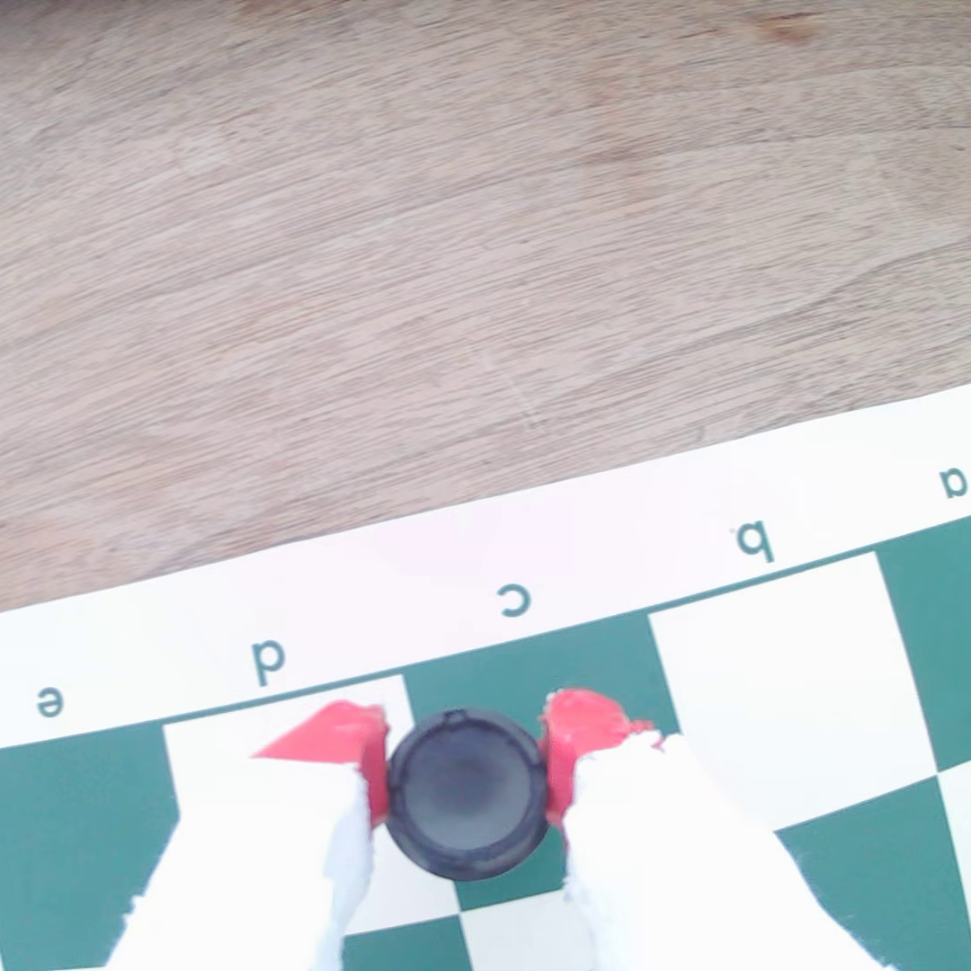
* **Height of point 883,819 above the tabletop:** 0.000 meters
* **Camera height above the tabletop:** 0.161 meters
